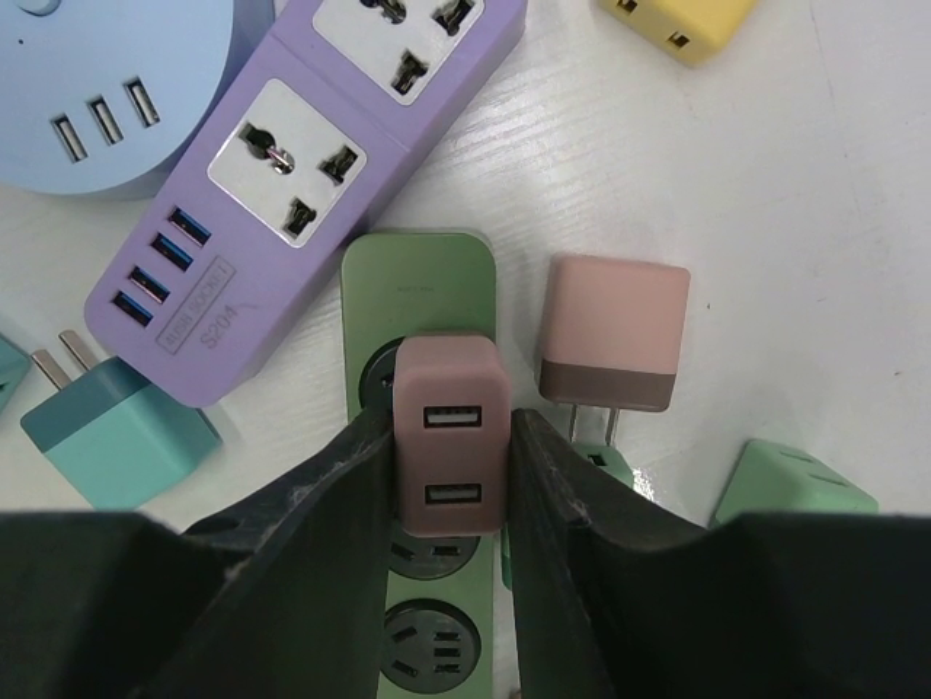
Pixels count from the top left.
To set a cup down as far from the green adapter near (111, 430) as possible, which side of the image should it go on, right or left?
right
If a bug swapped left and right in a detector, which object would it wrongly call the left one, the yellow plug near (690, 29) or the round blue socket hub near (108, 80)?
the yellow plug
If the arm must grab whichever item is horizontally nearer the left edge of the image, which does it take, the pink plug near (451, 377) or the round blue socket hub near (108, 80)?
the round blue socket hub
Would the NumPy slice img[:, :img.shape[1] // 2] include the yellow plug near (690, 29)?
no
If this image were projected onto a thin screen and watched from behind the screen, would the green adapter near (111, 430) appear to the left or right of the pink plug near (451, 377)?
right
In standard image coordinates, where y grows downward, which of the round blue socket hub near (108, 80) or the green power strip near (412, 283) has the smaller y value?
the round blue socket hub
